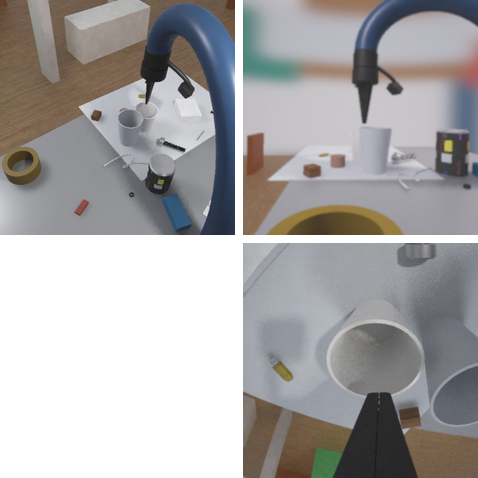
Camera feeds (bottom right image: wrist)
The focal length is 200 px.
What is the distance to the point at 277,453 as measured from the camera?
51.50 inches

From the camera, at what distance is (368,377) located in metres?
0.207

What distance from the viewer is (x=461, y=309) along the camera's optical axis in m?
0.215

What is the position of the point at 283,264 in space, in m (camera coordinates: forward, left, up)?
(0.200, 0.090, 0.107)

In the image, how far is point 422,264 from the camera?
0.621ft

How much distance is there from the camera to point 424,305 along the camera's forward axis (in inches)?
8.55

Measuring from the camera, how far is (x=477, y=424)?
0.353m

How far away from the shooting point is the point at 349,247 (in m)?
0.186

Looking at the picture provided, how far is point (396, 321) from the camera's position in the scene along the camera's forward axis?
5.81 inches

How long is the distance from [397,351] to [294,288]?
0.139m

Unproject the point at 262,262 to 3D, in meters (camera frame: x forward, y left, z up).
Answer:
(0.173, 0.103, 0.098)

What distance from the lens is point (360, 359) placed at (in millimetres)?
220

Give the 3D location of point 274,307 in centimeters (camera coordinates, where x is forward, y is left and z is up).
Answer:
(23.1, 10.9, 6.5)
